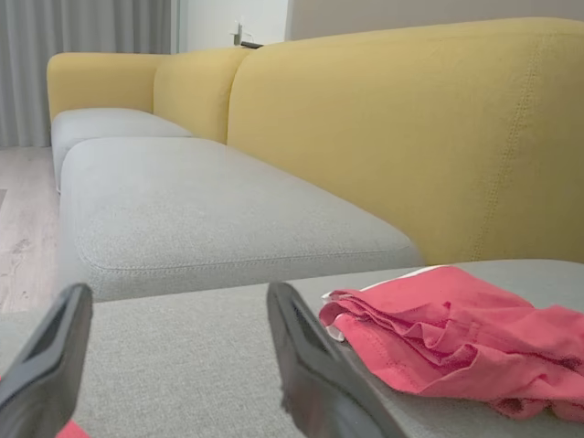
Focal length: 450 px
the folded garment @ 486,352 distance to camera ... 10.5 inches
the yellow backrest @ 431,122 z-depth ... 33.7 inches
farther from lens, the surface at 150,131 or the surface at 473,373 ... The surface at 150,131
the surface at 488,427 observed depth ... 11.2 inches
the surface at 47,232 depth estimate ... 57.9 inches
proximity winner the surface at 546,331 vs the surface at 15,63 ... The surface at 546,331
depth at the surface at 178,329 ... 13.5 inches
